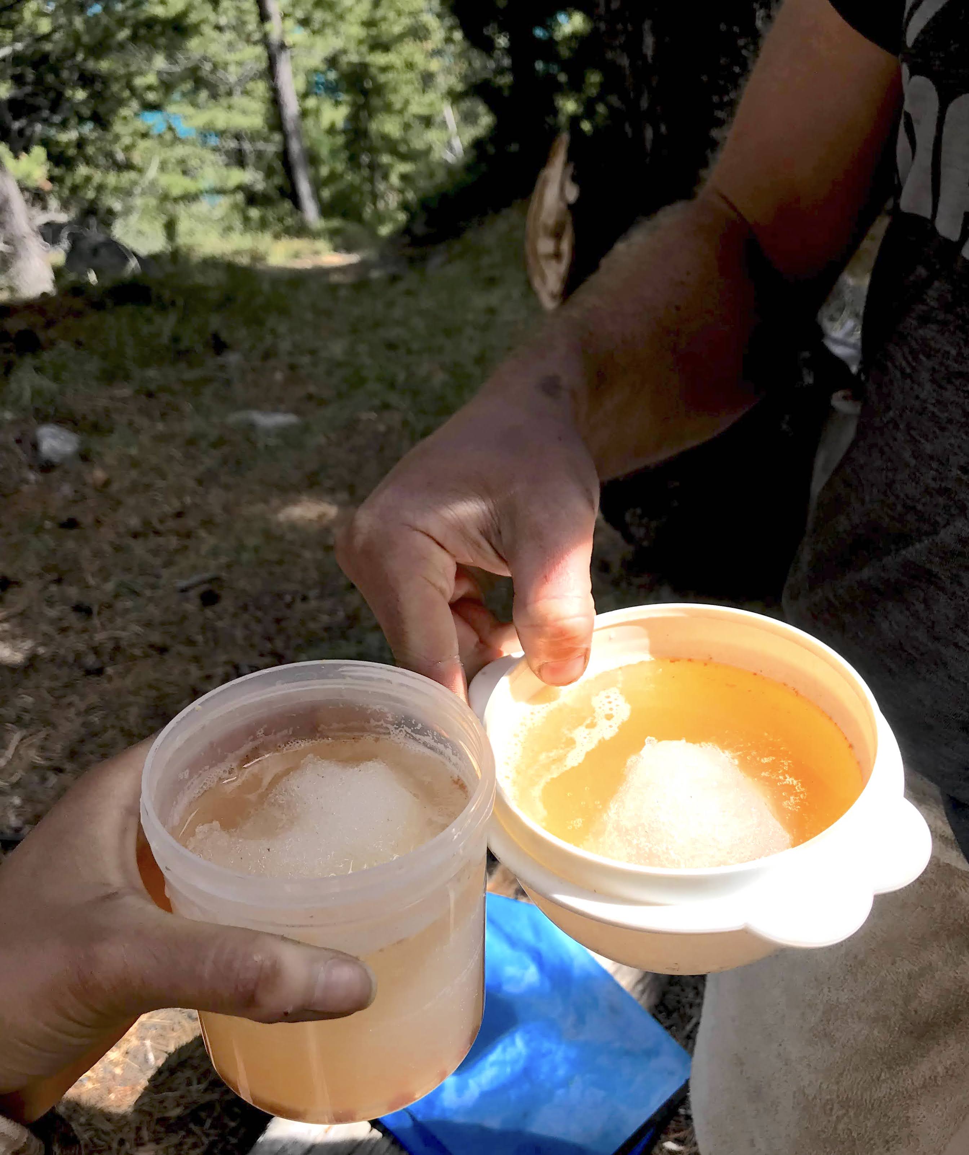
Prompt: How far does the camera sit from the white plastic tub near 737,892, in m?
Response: It's 0.351 m away.

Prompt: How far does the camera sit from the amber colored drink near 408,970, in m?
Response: It's 0.360 m away.

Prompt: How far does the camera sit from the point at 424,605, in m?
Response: It's 0.449 m away.

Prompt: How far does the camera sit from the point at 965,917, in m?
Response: It's 0.466 m away.

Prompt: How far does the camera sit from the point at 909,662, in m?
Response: It's 0.472 m away.

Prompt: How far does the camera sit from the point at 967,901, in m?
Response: It's 0.465 m away.

